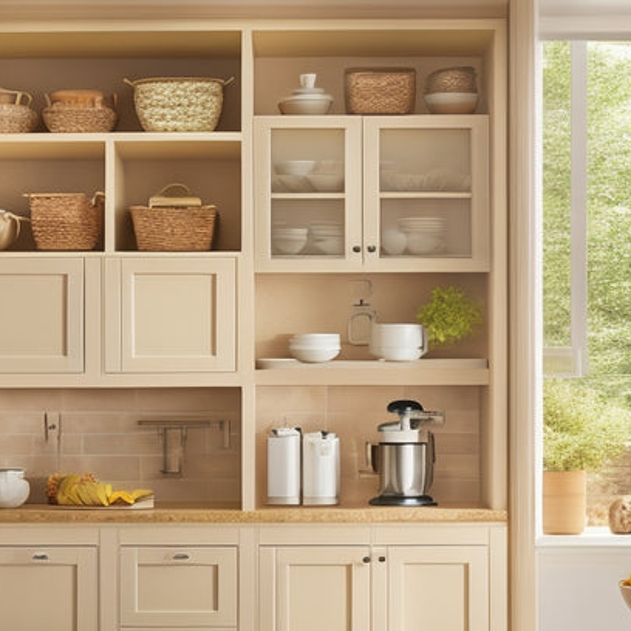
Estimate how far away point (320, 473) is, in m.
4.98
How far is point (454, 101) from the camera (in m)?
4.98
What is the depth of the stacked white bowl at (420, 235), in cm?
494.9
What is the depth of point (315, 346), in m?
4.96
